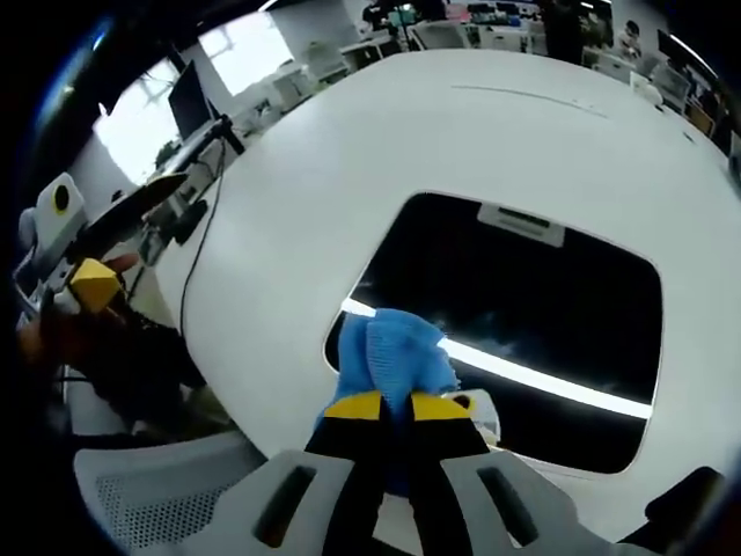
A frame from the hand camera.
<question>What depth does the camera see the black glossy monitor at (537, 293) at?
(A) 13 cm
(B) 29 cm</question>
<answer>(A) 13 cm</answer>
